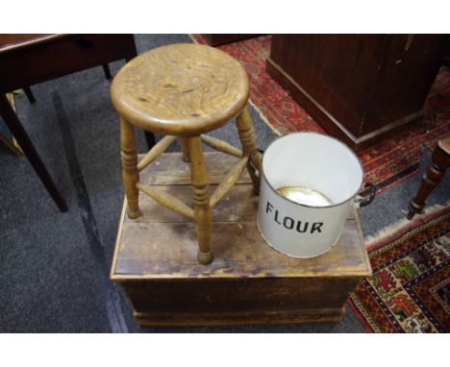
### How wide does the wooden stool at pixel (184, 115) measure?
1.0 ft.

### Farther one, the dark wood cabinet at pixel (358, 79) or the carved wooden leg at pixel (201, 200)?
The dark wood cabinet.

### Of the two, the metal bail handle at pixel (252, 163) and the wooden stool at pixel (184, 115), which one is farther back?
The metal bail handle.

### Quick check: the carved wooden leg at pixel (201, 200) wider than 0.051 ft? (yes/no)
Yes.

